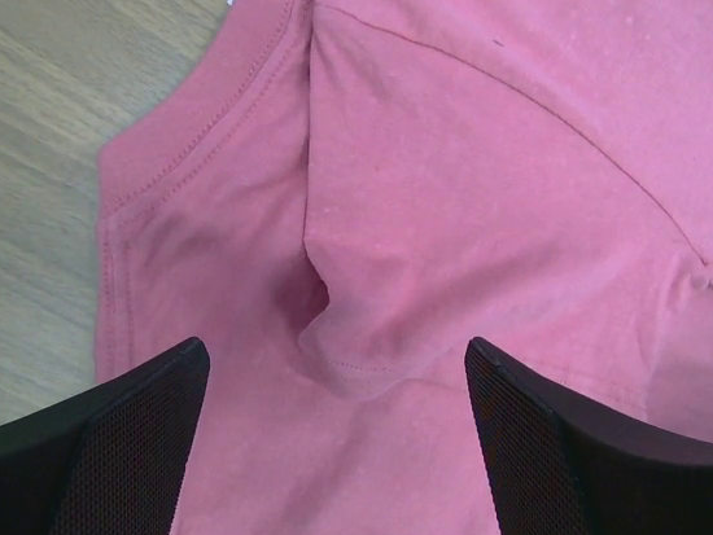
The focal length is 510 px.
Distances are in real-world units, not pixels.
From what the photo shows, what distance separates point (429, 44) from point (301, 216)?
0.095 metres

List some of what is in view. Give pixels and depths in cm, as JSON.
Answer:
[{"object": "shirt", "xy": [481, 163], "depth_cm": 23.2}]

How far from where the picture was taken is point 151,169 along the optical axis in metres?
0.201

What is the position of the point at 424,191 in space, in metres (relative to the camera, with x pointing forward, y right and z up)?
(0.225, 0.030, 0.033)

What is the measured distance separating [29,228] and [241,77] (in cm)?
10.2

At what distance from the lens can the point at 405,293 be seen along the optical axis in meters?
0.225

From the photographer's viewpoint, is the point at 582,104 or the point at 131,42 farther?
the point at 582,104

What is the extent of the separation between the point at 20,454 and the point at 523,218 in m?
0.217

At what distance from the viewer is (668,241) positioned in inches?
10.25

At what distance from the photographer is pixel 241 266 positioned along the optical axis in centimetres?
21.2

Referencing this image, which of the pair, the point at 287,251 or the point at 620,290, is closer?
the point at 287,251

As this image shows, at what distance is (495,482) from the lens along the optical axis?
0.119 meters

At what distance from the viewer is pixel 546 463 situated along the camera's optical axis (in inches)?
3.44

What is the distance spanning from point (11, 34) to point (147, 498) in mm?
179

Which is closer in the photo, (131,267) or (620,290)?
(131,267)

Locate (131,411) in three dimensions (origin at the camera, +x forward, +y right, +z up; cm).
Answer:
(10.0, -4.5, -2.9)

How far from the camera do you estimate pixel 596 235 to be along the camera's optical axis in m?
0.250

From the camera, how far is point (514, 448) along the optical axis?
0.105 meters
